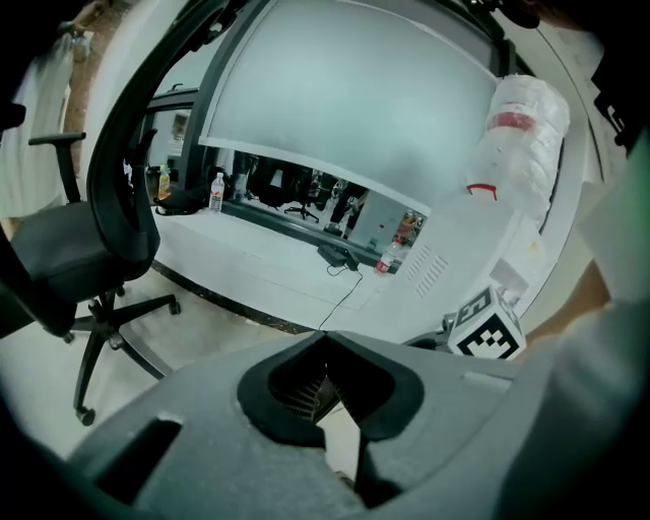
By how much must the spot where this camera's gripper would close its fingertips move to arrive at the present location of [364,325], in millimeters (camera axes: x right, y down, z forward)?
(155, 239, 508)

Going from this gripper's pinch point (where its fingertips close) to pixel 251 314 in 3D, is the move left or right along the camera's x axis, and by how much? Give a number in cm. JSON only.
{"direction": "left", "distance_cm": 38.1}

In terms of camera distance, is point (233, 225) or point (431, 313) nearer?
point (431, 313)

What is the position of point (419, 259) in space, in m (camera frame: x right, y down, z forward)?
(0.292, 0.006, 0.436)

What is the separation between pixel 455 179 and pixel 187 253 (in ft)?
4.889

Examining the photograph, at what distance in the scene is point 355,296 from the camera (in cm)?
62.0

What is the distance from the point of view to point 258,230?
760 millimetres

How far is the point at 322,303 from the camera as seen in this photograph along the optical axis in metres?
0.639

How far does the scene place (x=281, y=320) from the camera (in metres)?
0.699

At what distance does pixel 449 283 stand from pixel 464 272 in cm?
4.5

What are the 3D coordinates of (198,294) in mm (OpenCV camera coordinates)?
(-691, 198, 681)

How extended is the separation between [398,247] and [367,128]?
0.637 metres

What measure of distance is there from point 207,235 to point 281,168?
54.1cm

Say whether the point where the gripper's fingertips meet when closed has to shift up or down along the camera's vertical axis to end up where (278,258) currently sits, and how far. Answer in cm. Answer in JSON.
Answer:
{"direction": "up", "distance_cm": 4.9}

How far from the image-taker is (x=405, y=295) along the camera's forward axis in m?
0.441

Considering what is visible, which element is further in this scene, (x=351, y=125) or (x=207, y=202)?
(x=207, y=202)

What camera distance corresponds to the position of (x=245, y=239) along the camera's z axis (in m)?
0.640

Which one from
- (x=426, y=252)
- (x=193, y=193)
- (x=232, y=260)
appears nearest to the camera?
(x=426, y=252)

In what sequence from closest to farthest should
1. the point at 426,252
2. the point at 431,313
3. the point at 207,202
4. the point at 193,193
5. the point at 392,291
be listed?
the point at 431,313
the point at 426,252
the point at 392,291
the point at 193,193
the point at 207,202

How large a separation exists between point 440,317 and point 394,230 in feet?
2.537

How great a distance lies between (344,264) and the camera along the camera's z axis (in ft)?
2.400

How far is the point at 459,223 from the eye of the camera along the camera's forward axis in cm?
32.1

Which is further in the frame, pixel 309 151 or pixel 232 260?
pixel 309 151

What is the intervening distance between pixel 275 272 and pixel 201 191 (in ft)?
2.205

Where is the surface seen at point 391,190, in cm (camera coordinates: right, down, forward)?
(35.8, -36.9, 76.7)

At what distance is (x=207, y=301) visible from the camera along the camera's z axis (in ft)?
2.275

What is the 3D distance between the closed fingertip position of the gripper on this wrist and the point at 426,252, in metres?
0.431
